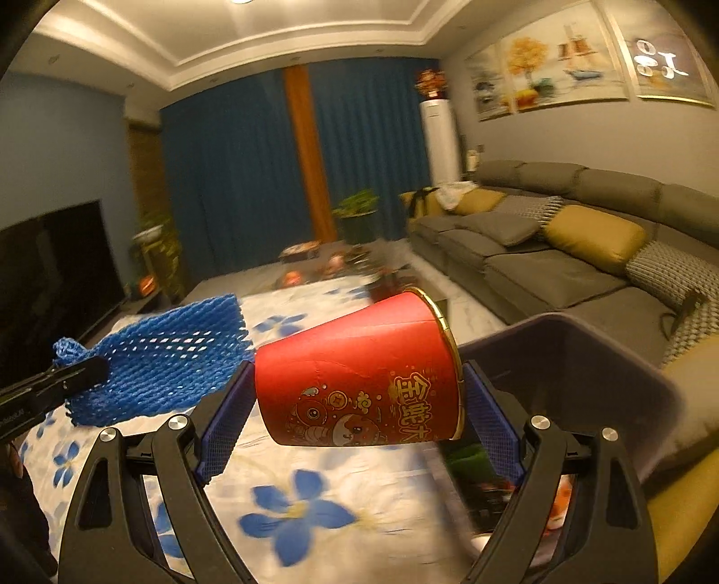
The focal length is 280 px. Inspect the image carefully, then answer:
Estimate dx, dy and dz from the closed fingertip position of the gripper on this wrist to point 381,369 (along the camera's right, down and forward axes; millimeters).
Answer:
(8, -7, -25)

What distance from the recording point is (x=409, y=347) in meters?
0.107

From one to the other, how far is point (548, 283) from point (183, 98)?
159.89 inches

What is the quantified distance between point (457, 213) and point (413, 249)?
2.039 feet

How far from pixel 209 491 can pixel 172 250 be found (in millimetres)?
2451

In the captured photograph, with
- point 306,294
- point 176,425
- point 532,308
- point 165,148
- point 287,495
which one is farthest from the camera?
point 165,148

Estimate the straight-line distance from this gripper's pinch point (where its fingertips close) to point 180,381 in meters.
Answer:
0.121

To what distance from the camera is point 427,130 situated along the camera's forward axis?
2.804 m

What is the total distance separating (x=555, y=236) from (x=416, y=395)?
1.705m

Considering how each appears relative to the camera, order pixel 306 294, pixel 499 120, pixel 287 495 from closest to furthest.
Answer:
pixel 287 495 < pixel 306 294 < pixel 499 120

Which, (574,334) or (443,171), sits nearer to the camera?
(574,334)

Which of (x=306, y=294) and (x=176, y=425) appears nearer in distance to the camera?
(x=176, y=425)

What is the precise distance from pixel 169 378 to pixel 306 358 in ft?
0.378

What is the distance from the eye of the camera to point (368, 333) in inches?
4.51

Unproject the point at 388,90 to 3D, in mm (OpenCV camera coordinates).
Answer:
(376, -2483, 2703)

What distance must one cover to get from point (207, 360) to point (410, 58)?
3.922 m

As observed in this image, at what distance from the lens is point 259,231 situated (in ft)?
10.381

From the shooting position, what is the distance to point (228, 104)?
248.8 centimetres

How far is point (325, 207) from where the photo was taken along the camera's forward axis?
125.42 inches

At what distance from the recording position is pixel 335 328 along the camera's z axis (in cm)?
12.1

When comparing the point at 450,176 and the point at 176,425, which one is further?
the point at 450,176

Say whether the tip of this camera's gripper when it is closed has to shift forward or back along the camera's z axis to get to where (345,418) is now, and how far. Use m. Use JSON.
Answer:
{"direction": "back", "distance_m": 0.027}

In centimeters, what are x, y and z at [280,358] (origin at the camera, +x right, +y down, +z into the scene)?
(-3.2, 2.7, 11.1)

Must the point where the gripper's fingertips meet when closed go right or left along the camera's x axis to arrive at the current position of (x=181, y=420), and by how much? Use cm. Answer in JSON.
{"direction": "left", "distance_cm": 5.5}

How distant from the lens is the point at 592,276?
0.983 metres

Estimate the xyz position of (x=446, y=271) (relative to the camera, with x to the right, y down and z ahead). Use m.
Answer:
(0.680, -0.180, 2.075)

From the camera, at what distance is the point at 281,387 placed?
0.103 meters
